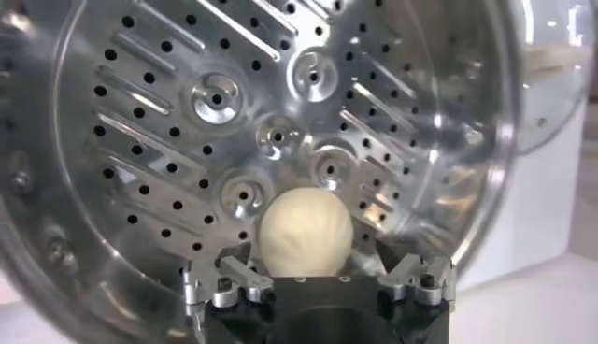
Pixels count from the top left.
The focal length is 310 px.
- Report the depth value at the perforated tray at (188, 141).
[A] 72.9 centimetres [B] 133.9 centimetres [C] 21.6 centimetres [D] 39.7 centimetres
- C
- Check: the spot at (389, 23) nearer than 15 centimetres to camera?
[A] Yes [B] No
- B
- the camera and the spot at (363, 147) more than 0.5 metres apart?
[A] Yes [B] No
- B
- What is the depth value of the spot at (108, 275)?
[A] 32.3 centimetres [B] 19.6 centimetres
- B
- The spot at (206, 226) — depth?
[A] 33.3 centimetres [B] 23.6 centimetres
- B
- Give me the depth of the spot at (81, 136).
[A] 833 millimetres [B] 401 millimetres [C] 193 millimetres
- C
